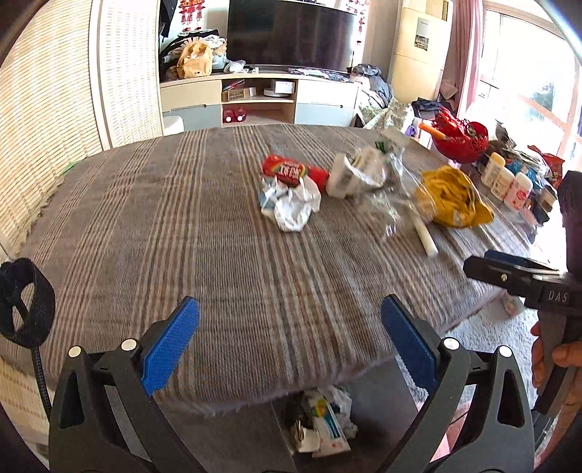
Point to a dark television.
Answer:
(291, 35)

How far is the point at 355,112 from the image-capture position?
148.0cm

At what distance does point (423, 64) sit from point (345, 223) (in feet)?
6.697

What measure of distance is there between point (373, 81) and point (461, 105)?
31.41 inches

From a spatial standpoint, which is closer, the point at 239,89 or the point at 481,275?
the point at 481,275

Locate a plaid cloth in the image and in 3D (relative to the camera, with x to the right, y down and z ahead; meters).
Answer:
(181,233), at (-0.120, -0.002, 0.226)

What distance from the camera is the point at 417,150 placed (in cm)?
52.1

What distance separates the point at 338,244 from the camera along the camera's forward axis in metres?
0.234

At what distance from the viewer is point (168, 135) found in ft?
1.457

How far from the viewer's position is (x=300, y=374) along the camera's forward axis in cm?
13.9

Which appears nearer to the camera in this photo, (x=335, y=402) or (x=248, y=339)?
(x=248, y=339)

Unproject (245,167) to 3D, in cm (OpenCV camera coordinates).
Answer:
(-7.2, -10.5, 33.8)

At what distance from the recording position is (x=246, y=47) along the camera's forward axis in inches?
49.08

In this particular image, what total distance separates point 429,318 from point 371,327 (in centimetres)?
6.4

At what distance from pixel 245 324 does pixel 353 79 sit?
1.987 meters

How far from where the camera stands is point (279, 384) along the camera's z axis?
0.442 feet

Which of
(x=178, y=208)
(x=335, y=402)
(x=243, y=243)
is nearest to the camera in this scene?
(x=243, y=243)

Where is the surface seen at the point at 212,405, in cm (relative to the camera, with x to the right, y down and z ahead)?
(-5.8, 12.6, 12.3)

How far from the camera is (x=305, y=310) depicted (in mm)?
177

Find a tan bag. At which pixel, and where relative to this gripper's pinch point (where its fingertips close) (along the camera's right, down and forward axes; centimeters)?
[194, 60], offset (-61.8, -114.6, 87.9)
